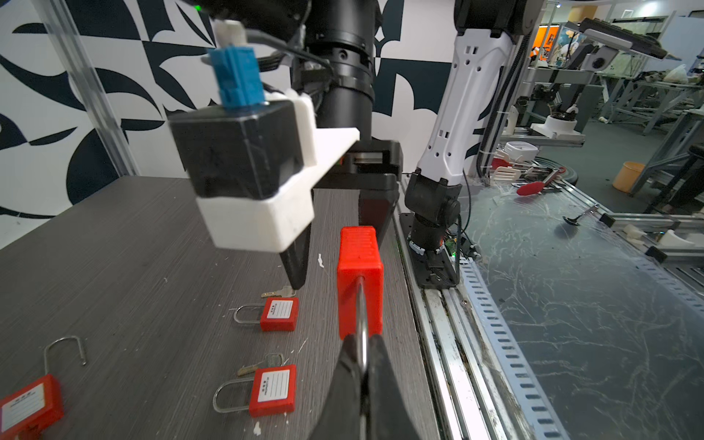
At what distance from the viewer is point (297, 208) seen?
0.09m

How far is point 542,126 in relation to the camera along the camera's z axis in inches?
44.40

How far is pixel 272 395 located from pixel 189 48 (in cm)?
69.1

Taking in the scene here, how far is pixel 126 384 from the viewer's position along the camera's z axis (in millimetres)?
279

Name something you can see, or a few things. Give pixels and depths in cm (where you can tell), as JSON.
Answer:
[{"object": "red padlock", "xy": [359, 278], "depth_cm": 10.5}, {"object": "closed padlock", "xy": [279, 314], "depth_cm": 33.8}, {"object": "table", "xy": [133, 248], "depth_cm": 44.9}, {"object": "open-shackle padlock", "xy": [30, 403]}]

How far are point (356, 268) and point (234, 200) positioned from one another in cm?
5.4

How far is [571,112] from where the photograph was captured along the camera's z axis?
104.2cm

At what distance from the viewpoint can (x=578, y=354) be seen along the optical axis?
334mm

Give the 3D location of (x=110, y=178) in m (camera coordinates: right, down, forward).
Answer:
(-0.679, -0.079, 0.663)

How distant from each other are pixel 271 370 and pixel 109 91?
2.502 ft

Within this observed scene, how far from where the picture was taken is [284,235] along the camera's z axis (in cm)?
8.1

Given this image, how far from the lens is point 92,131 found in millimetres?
611

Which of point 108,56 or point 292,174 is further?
point 108,56

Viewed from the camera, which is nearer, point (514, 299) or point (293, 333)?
point (293, 333)

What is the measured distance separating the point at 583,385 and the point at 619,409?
0.03 meters

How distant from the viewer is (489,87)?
0.35 m

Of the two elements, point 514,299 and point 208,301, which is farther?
point 514,299

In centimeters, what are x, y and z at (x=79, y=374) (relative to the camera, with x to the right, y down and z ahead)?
(-32.6, 17.8, 28.5)
